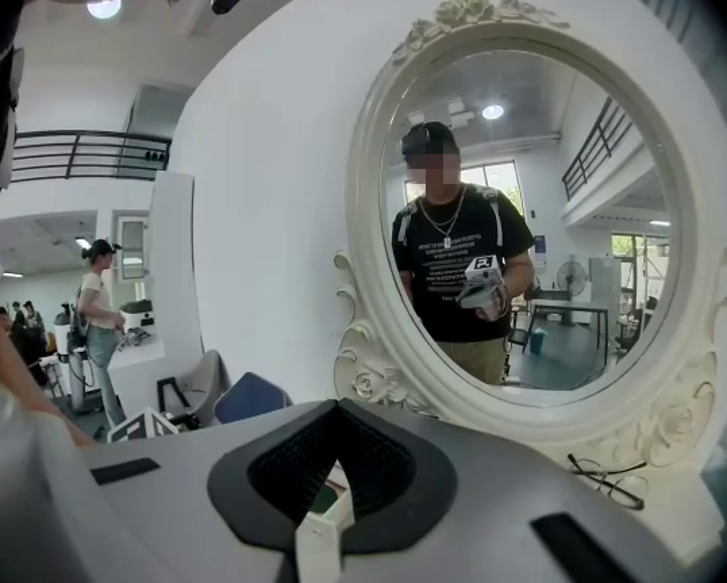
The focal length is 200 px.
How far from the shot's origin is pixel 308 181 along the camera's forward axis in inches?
16.34

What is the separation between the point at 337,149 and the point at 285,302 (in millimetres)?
375

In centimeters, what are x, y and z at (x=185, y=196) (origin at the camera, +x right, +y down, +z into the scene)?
(-108.5, -60.4, 93.3)

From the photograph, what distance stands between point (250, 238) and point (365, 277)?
45.9 cm

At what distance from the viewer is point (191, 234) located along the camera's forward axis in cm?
98.0

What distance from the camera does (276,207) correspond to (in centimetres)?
48.6

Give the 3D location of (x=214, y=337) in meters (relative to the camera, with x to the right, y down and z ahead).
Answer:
(-0.760, 0.234, 0.870)

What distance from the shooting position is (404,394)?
305 millimetres

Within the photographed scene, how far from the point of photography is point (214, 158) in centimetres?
74.3

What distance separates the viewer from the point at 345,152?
1.167ft

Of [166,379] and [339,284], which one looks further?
[166,379]

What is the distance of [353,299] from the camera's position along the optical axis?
0.341 metres

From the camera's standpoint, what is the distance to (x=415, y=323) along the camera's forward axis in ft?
0.994

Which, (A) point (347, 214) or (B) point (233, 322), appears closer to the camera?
(A) point (347, 214)

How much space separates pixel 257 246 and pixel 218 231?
0.367 metres

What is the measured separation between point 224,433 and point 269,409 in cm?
60.9

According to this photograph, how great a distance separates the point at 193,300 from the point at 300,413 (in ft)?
4.442

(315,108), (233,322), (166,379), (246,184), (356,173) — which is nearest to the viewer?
(356,173)

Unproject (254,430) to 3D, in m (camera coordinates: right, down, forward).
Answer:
(-0.043, 0.057, 0.066)

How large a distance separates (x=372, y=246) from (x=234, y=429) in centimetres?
28.2

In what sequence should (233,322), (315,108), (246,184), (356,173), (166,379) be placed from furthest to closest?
1. (166,379)
2. (233,322)
3. (246,184)
4. (315,108)
5. (356,173)

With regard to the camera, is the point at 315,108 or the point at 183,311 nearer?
the point at 315,108

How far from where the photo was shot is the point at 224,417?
0.584 meters
